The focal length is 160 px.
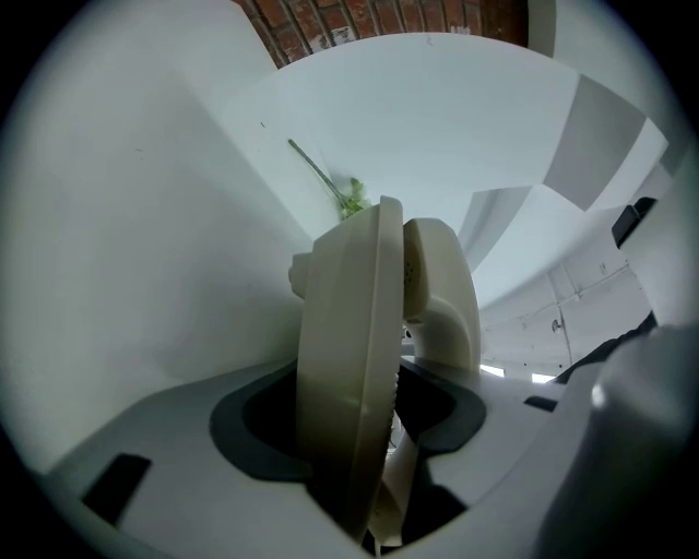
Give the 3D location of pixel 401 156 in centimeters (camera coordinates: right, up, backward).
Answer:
(11.9, 28.4, -31.8)

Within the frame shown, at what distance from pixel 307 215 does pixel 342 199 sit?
192mm

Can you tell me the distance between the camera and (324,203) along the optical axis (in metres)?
0.28

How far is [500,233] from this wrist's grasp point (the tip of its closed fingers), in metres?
0.93

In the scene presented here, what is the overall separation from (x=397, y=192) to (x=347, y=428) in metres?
0.49

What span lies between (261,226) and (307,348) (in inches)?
3.63

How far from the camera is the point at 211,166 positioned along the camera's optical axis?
0.212 feet

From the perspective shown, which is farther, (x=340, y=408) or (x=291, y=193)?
(x=291, y=193)

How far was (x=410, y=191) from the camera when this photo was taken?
1.351 ft

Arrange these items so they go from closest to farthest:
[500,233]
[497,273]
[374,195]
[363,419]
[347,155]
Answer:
[363,419]
[347,155]
[374,195]
[500,233]
[497,273]

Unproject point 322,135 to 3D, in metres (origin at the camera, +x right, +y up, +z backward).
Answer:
(-0.053, 0.287, -0.264)

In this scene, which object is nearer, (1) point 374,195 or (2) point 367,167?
(2) point 367,167

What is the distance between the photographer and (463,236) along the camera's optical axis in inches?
33.62

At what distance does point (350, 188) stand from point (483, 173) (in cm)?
38.6

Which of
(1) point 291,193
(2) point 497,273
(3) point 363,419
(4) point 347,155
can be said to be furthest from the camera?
(2) point 497,273

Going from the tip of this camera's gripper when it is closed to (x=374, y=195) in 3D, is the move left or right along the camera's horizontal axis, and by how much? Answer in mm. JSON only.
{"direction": "right", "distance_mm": 59}

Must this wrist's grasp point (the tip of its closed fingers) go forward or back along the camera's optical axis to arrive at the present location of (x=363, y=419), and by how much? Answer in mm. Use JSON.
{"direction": "back", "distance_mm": 55}

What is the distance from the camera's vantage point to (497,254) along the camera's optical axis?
0.76m

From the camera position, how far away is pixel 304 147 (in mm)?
220

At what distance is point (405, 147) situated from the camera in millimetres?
299

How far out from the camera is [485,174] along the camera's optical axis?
0.34 m

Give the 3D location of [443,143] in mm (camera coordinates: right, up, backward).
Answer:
(216, 313, -282)

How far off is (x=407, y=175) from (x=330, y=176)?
0.639 feet

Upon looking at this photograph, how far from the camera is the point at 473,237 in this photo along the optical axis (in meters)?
0.86

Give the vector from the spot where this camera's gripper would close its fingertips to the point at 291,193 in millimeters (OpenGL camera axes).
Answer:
(-72, 148, -53)

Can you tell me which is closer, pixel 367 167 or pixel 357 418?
pixel 357 418

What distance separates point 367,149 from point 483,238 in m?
0.86
